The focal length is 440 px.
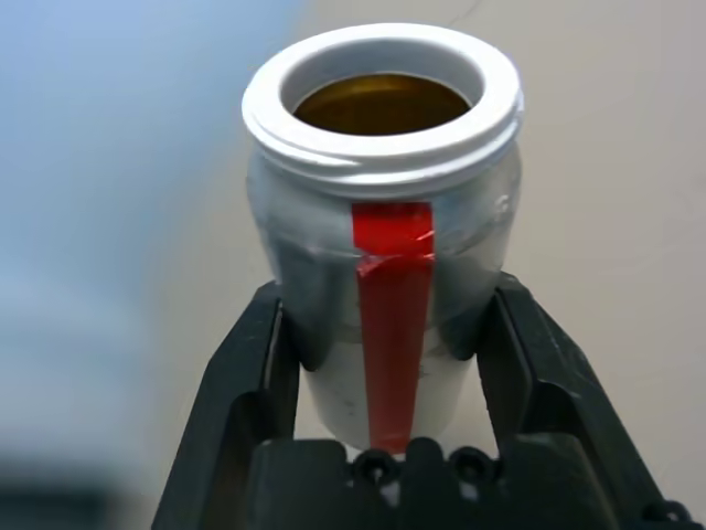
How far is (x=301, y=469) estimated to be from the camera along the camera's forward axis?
0.06m

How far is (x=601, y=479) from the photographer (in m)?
0.06

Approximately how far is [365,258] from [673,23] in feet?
0.90

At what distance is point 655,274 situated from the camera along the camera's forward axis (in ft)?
0.63

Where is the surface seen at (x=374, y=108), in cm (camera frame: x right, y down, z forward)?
(0.4, -3.4, 9.3)

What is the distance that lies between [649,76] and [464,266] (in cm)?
23.8

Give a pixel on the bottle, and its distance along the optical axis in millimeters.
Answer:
(381, 221), 69 millimeters

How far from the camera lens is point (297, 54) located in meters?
0.08

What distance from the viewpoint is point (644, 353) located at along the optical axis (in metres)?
0.18

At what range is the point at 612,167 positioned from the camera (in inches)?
9.05

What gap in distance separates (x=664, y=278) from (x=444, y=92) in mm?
162

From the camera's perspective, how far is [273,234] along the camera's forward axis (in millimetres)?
78

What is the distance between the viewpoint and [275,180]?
7.2cm

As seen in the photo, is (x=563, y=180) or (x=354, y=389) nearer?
(x=354, y=389)

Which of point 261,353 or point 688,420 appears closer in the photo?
point 261,353

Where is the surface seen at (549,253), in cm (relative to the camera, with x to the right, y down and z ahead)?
(10.7, -0.8, 23.7)

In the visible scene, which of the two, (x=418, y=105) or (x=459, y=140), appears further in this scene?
(x=418, y=105)

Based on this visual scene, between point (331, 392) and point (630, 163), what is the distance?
207 mm
